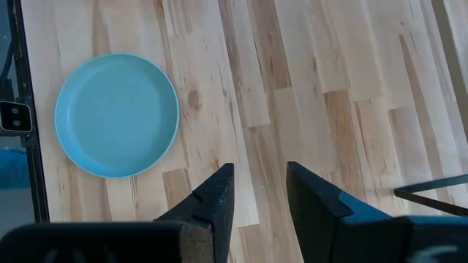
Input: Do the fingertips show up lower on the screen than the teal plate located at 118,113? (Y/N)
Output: Y.
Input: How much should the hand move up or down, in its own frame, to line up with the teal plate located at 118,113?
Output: You'd move 1.8 in down.
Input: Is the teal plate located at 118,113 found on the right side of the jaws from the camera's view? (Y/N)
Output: N
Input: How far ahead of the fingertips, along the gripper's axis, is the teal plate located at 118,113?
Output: Still 10.2 in.
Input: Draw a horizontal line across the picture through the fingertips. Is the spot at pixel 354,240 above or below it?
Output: In the picture, the spot at pixel 354,240 is below the fingertips.
